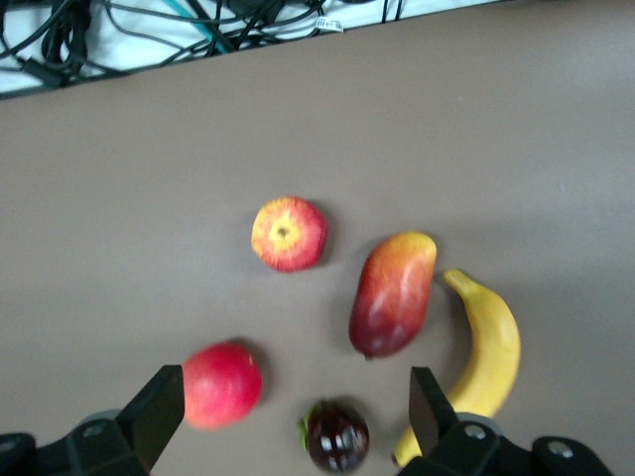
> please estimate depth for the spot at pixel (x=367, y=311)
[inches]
About 13.2 in.
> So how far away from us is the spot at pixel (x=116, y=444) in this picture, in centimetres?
About 9.8 cm.
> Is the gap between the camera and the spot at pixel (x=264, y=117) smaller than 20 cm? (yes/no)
No.
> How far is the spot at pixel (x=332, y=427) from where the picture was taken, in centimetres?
About 34.0 cm.
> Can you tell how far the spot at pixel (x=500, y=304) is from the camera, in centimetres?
About 34.6 cm.
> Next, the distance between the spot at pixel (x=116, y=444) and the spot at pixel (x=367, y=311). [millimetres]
About 256 mm.
